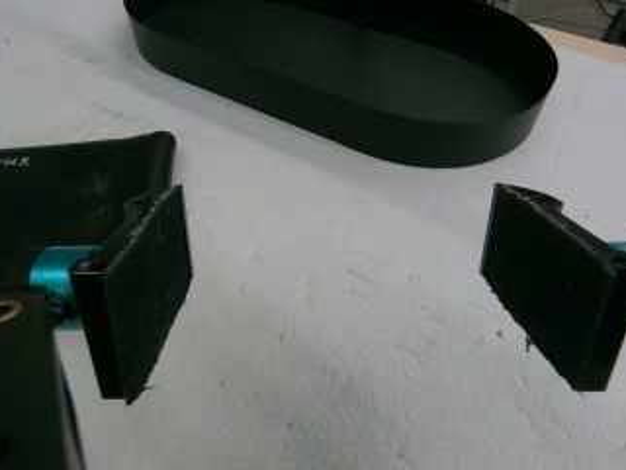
As the crow flies, the wallet located at (x=8, y=220) to the spot at (x=413, y=206) is 18.9 cm.
Looking at the wallet located at (x=8, y=220) and the spot at (x=239, y=435), what sits nearer the lens is the spot at (x=239, y=435).
Seen from the camera, the spot at (x=20, y=188) lies at a depth of 19.6 cm.
Between the spot at (x=20, y=188) and the spot at (x=87, y=328), the distance is 16.3 cm.
